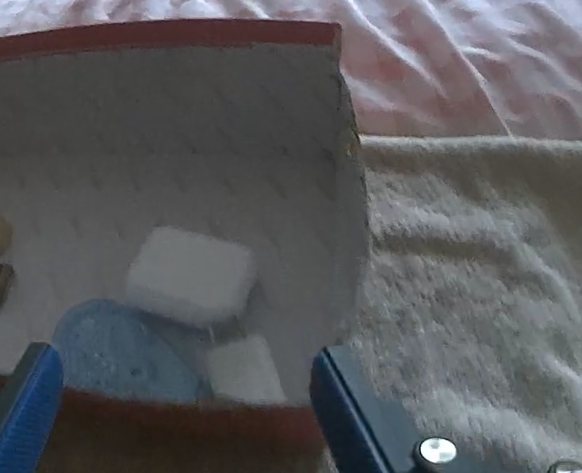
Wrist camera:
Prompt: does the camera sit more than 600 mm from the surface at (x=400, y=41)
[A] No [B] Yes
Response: [A]

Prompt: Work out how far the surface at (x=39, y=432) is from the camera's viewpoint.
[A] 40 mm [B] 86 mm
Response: [B]

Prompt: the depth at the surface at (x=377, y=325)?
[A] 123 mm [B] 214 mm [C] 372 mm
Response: [B]

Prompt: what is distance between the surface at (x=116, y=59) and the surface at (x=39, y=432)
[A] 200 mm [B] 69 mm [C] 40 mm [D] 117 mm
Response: [A]

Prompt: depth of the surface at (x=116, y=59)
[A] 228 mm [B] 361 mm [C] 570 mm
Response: [A]

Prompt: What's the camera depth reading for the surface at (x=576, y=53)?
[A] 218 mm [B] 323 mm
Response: [B]

